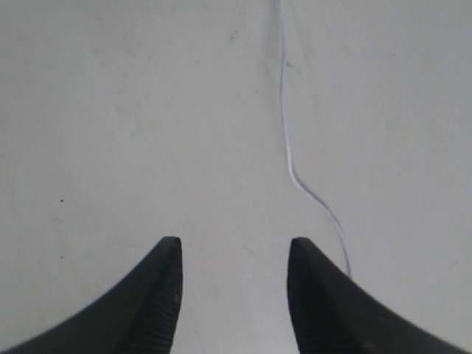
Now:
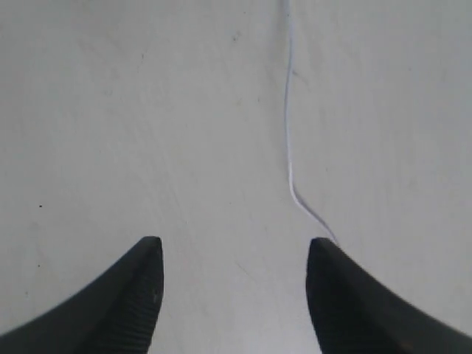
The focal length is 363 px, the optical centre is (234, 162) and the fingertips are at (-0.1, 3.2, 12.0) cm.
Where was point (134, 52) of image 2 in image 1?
[139, 53]
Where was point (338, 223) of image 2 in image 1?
[338, 205]
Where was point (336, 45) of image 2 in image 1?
[326, 37]
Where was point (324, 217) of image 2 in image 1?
[324, 199]
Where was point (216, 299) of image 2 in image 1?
[227, 284]
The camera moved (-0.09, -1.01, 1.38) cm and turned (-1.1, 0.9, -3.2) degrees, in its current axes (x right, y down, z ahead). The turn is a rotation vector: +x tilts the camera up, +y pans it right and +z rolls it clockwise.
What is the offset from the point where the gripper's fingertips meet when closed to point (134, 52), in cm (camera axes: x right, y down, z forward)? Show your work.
Match in image 1: (139, 53)
Lens distortion: small
With the camera's turn undone = (139, 53) rotated by (1.1, -0.9, 3.2) degrees = (139, 40)
Shift in y = 40 - 52 = -12 px
Pixels from centre = 40 - 162 = -122 px
Depth = (focal length * move down - pixels from centre * move ahead) / shift = (363 * (-1.01) - (-122) * 1.38) / (-12) = (-366.63 - (-168.36)) / (-12) = -198.27 / (-12) = 16.5 cm
Right of the camera = (x - centre x) * depth / focal length = (134 - 234) * 16.5 / 363 = -4.5 cm
Down from the camera = (y - centre y) * depth / focal length = (52 - 162) * 16.5 / 363 = -5.0 cm
Offset = (right, down, depth) - fingertips = (-4.5, -5.0, 16.5) - (-0.1, 3.2, 12.0) = (-4.4, -8.2, 4.5) cm
Between the fingers? no
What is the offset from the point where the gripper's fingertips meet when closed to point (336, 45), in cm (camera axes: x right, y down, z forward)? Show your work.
Match in image 1: (326, 37)
Lens distortion: small, but the shift is too small to rely on once the turn is undone
Estimated depth ~ 17.7 cm
Right of the camera = (x - centre x) * depth / focal length = (336 - 234) * 17.7 / 363 = 5.0 cm
Down from the camera = (y - centre y) * depth / focal length = (45 - 162) * 17.7 / 363 = -5.7 cm
Offset = (right, down, depth) - fingertips = (5.0, -5.7, 17.7) - (-0.1, 3.2, 12.0) = (5.1, -8.9, 5.7) cm
Between the fingers? no
